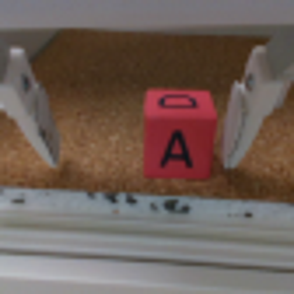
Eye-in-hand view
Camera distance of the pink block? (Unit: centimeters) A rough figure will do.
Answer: 18 centimetres.
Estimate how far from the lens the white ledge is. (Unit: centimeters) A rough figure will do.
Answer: 19 centimetres.
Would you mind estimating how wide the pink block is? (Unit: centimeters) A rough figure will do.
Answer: 3 centimetres.
